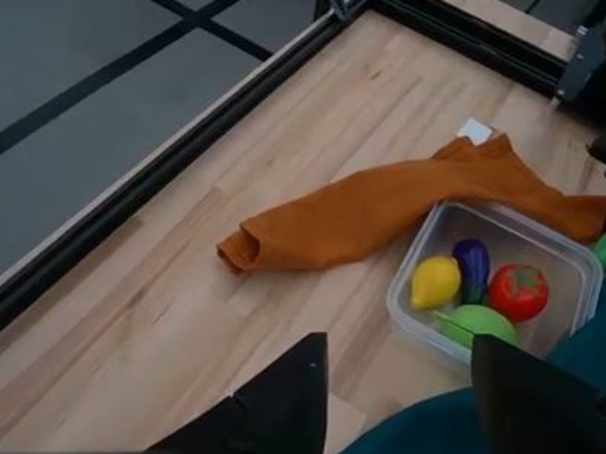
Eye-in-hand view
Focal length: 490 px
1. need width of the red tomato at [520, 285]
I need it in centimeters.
5.4cm
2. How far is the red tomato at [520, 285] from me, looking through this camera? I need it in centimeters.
45.8cm
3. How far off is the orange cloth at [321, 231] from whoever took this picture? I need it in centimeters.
49.6cm
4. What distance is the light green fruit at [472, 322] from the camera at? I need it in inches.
17.0in
